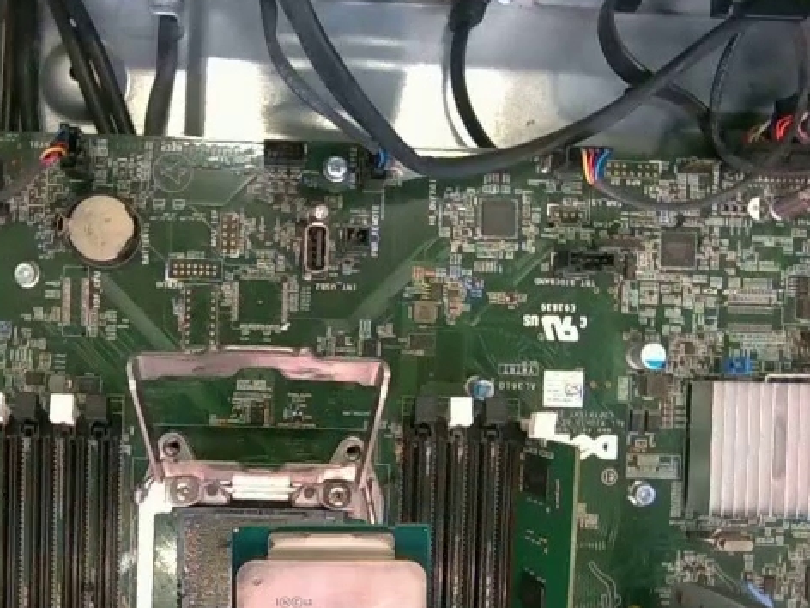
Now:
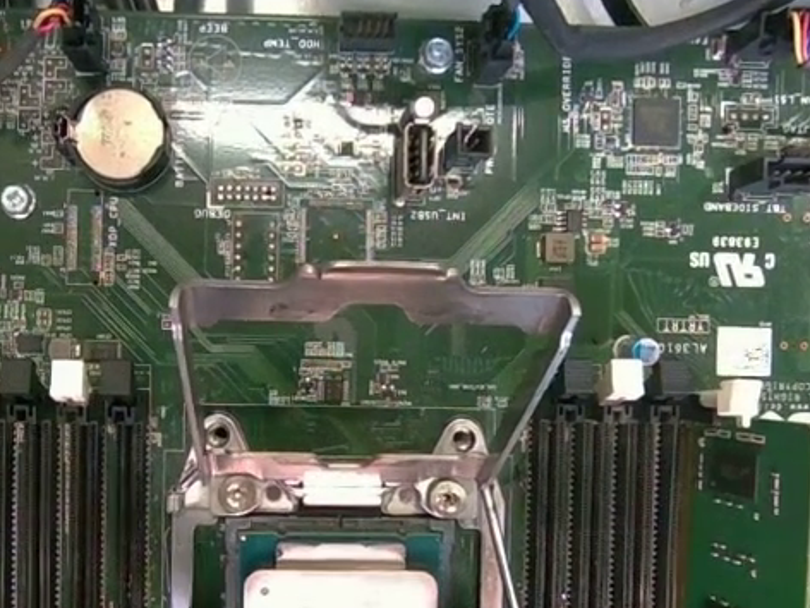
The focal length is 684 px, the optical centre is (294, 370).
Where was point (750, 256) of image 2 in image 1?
[569, 318]
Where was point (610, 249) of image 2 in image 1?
[463, 313]
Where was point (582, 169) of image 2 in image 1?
[443, 253]
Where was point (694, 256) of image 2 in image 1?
[526, 318]
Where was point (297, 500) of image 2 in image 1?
[229, 495]
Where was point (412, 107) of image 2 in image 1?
[313, 211]
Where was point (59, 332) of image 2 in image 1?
[56, 370]
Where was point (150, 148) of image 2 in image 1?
[123, 238]
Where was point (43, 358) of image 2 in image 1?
[45, 389]
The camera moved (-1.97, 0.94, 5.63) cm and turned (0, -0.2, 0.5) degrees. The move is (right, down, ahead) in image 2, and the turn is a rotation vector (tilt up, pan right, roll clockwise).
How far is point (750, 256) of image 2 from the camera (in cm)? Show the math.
In image 1: (569, 318)
Lens distortion: small
Corrected for the turn = (569, 318) rotated by (0, 0.2, -0.5) degrees = (571, 316)
Disparity in x = 571 − 750 = -179 px
Pixels from centre = 571 − 294 = 277 px
Depth = (focal length × move right − pixels from centre × move ahead) ÷ disparity = (684 × (-1.97) − 277 × 5.63) ÷ (-179) = (-1347.48 − 1559.51) ÷ (-179) = -2906.99 ÷ (-179) = 16.2 cm
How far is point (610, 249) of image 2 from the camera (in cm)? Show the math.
In image 1: (463, 313)
Lens distortion: small
Corrected for the turn = (463, 313) rotated by (0, 0.2, -0.5) degrees = (465, 311)
Disparity in x = 465 − 610 = -145 px
Pixels from centre = 465 − 294 = 171 px
Depth = (focal length × move right − pixels from centre × move ahead) ÷ disparity = (684 × (-1.97) − 171 × 5.63) ÷ (-145) = (-1347.48 − 962.73) ÷ (-145) = -2310.21 ÷ (-145) = 15.9 cm
